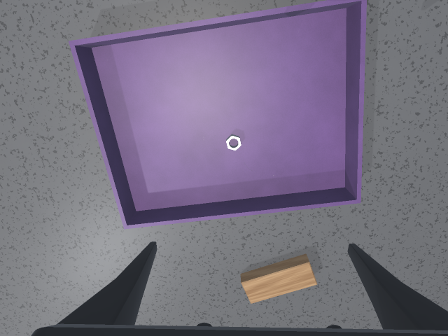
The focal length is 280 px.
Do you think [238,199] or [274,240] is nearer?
[238,199]

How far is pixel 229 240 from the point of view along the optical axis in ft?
1.025

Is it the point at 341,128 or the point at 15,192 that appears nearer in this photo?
the point at 341,128

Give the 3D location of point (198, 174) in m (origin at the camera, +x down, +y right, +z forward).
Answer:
(0.007, -0.026, 0.283)

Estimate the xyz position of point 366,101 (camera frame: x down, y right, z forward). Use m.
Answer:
(-0.060, 0.130, 0.259)

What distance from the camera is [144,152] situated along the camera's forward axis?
0.277m

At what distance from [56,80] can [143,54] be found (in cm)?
8.6

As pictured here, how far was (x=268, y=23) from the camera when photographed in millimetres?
236

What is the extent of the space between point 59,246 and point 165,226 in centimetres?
12.5

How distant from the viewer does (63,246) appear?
1.049 feet

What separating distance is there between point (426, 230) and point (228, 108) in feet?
0.814

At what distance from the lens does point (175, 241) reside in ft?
1.031

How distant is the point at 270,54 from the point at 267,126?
0.063 metres

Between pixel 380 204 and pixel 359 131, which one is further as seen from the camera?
pixel 380 204

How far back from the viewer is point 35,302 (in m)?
0.349

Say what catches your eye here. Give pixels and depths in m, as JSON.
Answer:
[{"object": "block", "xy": [278, 278], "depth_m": 0.309}, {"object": "nut", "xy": [233, 147], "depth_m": 0.268}, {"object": "tray", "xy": [221, 92], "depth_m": 0.256}]

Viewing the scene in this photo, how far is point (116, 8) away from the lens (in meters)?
0.237

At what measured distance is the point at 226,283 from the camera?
33.3 centimetres
